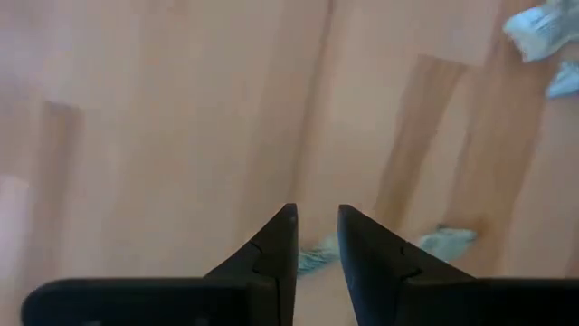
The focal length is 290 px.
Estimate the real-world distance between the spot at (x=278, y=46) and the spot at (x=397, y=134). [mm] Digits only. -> 90
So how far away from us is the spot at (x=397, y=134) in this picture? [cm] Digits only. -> 18.0
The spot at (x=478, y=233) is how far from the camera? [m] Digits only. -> 0.186
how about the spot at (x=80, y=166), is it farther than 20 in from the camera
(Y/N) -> N.
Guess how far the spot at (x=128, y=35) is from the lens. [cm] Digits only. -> 17.6
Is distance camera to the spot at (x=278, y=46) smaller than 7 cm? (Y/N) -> N.
